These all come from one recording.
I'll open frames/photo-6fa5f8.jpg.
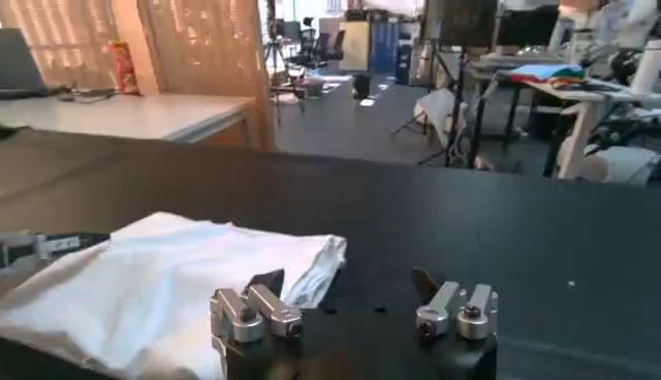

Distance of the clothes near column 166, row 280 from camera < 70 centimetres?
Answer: Yes
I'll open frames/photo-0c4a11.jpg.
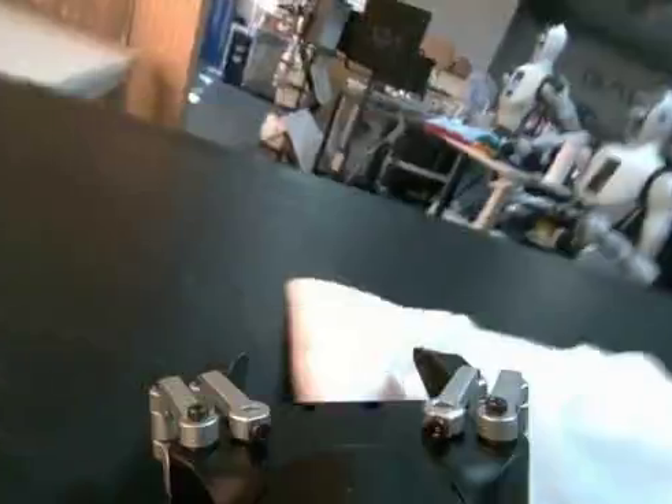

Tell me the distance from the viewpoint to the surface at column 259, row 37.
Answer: Roughly 620.1 centimetres.
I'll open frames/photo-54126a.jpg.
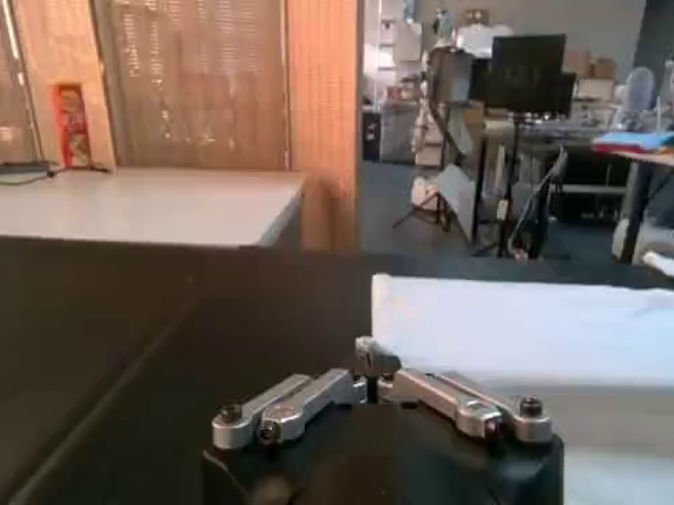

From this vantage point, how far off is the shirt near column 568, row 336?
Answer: Looks like 40.3 centimetres.
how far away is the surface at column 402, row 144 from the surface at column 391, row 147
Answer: Roughly 17.4 centimetres.
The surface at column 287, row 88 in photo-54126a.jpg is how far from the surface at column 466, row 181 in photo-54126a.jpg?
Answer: About 236.7 centimetres.
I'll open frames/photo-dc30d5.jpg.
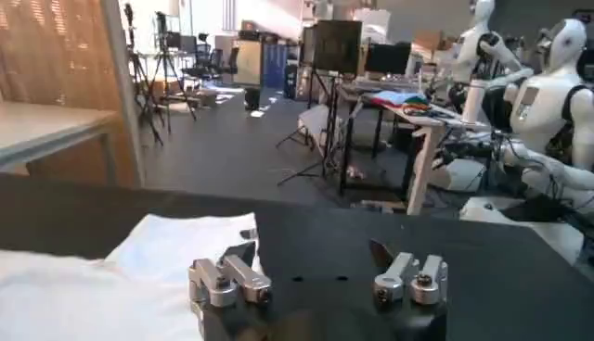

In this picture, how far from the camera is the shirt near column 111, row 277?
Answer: Maybe 36.7 centimetres.
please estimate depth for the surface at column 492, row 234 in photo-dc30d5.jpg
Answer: 53.1 centimetres.
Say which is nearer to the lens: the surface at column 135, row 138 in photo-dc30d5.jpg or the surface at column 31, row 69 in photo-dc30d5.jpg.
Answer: Should be the surface at column 135, row 138 in photo-dc30d5.jpg.
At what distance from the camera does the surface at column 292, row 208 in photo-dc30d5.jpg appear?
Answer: Approximately 55.9 centimetres.
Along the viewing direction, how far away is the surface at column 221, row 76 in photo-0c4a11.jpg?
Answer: 649.0 centimetres from the camera.
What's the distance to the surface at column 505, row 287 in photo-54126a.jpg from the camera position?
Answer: 49.9 centimetres, roughly.
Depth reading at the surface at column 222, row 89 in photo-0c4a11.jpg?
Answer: 574.9 centimetres or so.
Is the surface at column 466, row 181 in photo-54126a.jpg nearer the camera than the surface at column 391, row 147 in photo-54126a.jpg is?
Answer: Yes
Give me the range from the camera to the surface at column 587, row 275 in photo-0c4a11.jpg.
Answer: Depth: 71.2 centimetres.
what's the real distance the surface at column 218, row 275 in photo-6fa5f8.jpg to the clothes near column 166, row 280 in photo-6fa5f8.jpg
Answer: Approximately 5.0 centimetres.
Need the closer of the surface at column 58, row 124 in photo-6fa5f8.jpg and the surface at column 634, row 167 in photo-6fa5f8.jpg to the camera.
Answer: The surface at column 58, row 124 in photo-6fa5f8.jpg is nearer the lens.
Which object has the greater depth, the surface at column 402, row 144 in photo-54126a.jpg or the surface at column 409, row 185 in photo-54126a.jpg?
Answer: The surface at column 402, row 144 in photo-54126a.jpg is deeper.
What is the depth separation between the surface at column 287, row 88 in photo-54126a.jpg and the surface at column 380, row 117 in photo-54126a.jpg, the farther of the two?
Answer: That's about 537.4 centimetres.
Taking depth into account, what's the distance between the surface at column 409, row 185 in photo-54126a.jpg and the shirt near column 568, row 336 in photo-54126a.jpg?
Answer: My estimate is 476.7 centimetres.
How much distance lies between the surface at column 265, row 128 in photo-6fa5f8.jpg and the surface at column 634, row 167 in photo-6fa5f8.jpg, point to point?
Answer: ~267.5 centimetres
